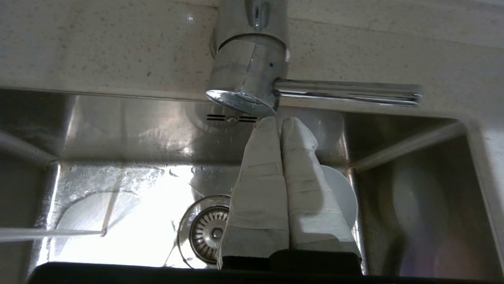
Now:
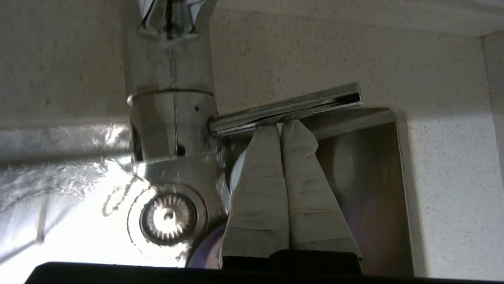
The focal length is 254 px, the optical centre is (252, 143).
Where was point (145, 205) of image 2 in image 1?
[196, 217]
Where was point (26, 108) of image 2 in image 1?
[131, 78]
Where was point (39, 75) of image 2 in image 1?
[145, 54]
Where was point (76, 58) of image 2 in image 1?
[173, 45]
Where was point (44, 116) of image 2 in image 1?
[142, 85]
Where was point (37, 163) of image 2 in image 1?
[113, 161]
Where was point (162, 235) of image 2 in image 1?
[209, 249]
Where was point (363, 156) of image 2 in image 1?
[430, 177]
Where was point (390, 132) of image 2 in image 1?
[462, 145]
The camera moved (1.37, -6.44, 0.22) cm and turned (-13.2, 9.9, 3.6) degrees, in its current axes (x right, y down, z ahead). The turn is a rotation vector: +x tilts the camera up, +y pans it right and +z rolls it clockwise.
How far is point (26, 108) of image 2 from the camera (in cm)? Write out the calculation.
Match in image 1: (131, 78)
Lens distortion: small
Corrected for the turn = (131, 78) rotated by (13.2, -9.9, -3.6) degrees = (49, 10)
Disparity in y = 10 − 108 = -98 px
Pixels from centre = 10 − 143 = -133 px
Depth = (focal length × move down − pixels from centre × move ahead) / disparity = (254 × (-6.44) − (-133) × 0.22) / (-98) = (-1635.76 − (-29.26)) / (-98) = -1606.5 / (-98) = 16.4 cm
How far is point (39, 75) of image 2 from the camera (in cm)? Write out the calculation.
Match in image 1: (145, 54)
Lens distortion: small
Corrected for the turn = (145, 54) rotated by (13.2, -9.9, -3.6) degrees = (62, -23)
Disparity in y = -23 − 75 = -98 px
Pixels from centre = -23 − 143 = -166 px
Depth = (focal length × move down − pixels from centre × move ahead) / disparity = (254 × (-6.44) − (-166) × 0.22) / (-98) = (-1635.76 − (-36.52)) / (-98) = -1599.24 / (-98) = 16.3 cm
